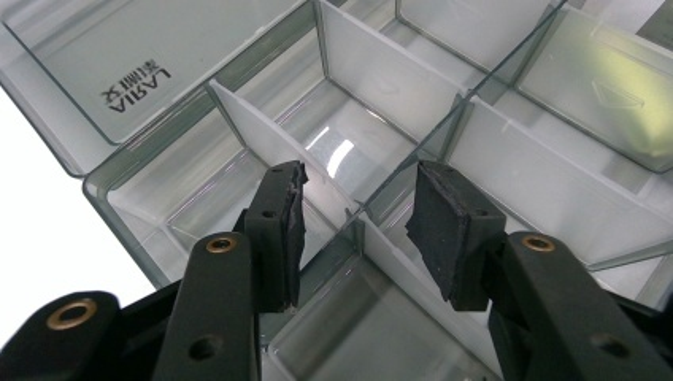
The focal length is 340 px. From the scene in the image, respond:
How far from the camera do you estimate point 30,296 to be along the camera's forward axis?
13.1cm

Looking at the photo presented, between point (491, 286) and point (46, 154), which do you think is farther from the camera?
point (46, 154)

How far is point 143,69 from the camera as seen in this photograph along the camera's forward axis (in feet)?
0.560

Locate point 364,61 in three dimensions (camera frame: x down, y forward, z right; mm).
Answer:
(-47, 126, 11)

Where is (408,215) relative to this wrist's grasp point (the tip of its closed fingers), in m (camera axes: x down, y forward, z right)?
(0.003, 0.017, 0.017)

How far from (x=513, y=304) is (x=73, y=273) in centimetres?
15.3

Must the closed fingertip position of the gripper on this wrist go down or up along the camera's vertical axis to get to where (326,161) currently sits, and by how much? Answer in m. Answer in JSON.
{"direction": "up", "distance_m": 0.018}

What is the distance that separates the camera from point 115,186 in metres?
0.105

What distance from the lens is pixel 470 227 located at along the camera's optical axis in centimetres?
6.4

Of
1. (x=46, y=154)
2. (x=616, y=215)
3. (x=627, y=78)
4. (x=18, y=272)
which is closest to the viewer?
(x=616, y=215)

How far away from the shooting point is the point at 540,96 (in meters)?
0.142

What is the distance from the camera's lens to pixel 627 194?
85 millimetres

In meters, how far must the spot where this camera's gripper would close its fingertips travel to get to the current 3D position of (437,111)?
0.041

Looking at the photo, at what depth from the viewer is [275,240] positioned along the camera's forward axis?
6.8 cm

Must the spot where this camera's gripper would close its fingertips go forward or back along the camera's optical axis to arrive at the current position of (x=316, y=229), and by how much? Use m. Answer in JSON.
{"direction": "forward", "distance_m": 0.019}

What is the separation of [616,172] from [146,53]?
21.9 cm

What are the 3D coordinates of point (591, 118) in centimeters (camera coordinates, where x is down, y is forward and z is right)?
(-2.8, 13.2, 10.0)

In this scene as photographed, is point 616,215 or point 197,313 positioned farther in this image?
point 616,215

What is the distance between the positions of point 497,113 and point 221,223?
0.104 m

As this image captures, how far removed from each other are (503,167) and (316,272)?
7.0 cm

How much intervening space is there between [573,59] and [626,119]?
0.029 meters

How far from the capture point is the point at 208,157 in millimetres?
146

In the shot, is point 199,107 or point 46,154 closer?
point 199,107

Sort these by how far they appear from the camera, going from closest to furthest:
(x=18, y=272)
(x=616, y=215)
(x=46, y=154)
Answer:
(x=616, y=215) → (x=18, y=272) → (x=46, y=154)

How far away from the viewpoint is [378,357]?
0.370 feet

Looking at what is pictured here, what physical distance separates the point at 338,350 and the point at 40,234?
13.1 centimetres

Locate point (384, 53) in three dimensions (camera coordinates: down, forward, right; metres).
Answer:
(-0.045, 0.114, 0.017)
